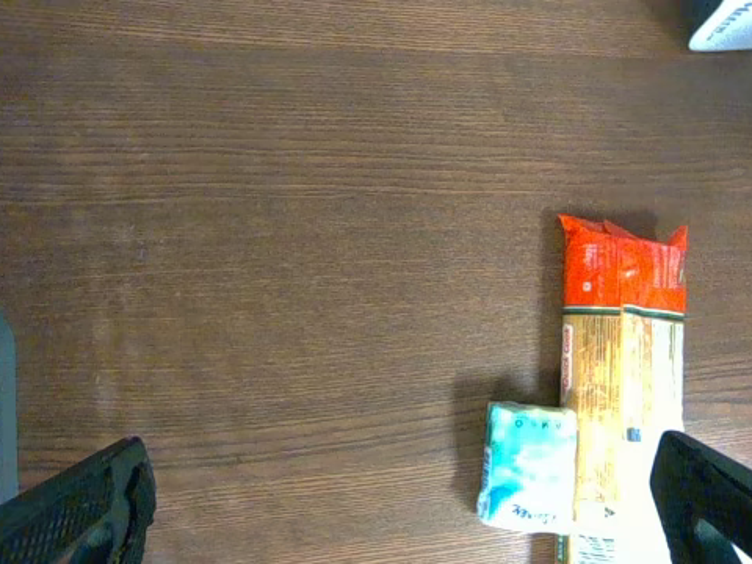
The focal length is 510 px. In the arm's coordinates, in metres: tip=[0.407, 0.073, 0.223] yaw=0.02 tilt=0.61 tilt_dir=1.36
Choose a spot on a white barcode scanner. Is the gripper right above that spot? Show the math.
White barcode scanner: at (740, 24)
Going straight down, the gripper lands at: (344, 383)
Error right in the picture: about 0.281 m
Error up in the picture: about 0.262 m
Picture right, in the arm's axes = (cos(yaw), sin(yaw)) = (cos(0.02), sin(0.02)) = (1.000, 0.020)
Picture up, in the arm's axes = (-sin(yaw), cos(yaw)) = (-0.020, 1.000)
Move = error right * picture right + error up * picture up = 0.281 * (1.000, 0.020) + 0.262 * (-0.020, 1.000) = (0.276, 0.268) m
New position = tip + move = (0.407, 0.073) + (0.276, 0.268) = (0.683, 0.341) m
Length of the move = sqrt(0.276^2 + 0.268^2) = 0.385 m
Lined up (within 0.02 m)? 0.385 >= 0.02, so no
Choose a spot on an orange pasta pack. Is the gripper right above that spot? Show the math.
Orange pasta pack: at (625, 268)
Going straight down, the gripper lands at: (344, 383)
Error right in the picture: about 0.180 m
Error up in the picture: about 0.076 m
Picture right, in the arm's axes = (cos(yaw), sin(yaw)) = (cos(0.02), sin(0.02)) = (1.000, 0.020)
Picture up, in the arm's axes = (-sin(yaw), cos(yaw)) = (-0.020, 1.000)
Move = error right * picture right + error up * picture up = 0.180 * (1.000, 0.020) + 0.076 * (-0.020, 1.000) = (0.178, 0.080) m
New position = tip + move = (0.407, 0.073) + (0.178, 0.080) = (0.585, 0.153) m
Length of the move = sqrt(0.178^2 + 0.080^2) = 0.195 m
Lined up (within 0.02 m)? 0.195 >= 0.02, so no
